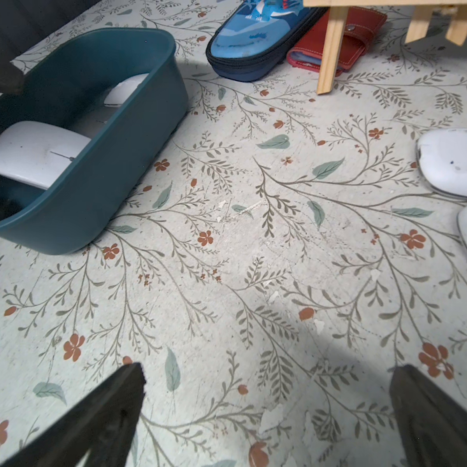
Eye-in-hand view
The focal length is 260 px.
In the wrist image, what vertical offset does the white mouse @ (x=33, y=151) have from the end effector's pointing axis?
43 millimeters up
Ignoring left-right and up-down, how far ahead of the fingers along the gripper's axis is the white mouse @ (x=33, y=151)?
164 millimeters
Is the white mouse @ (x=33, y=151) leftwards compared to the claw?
Yep
